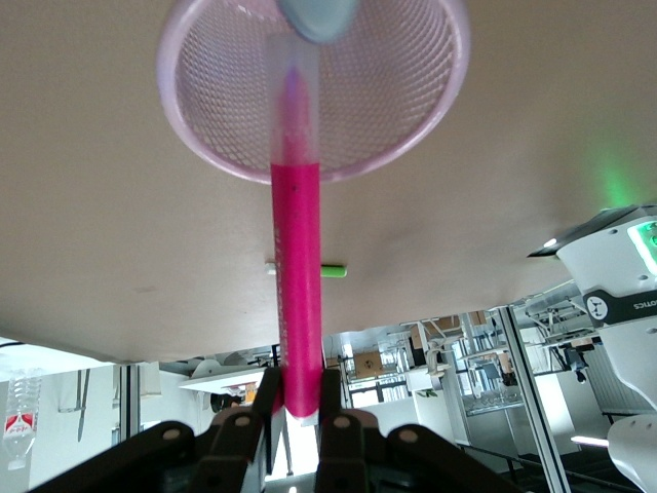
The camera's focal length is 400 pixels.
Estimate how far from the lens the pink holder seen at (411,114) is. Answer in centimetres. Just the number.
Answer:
14.1
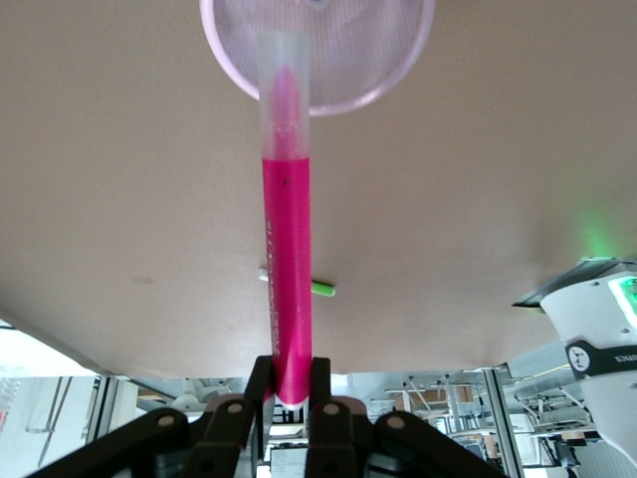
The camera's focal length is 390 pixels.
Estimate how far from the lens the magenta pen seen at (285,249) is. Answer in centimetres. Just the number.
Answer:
12.4
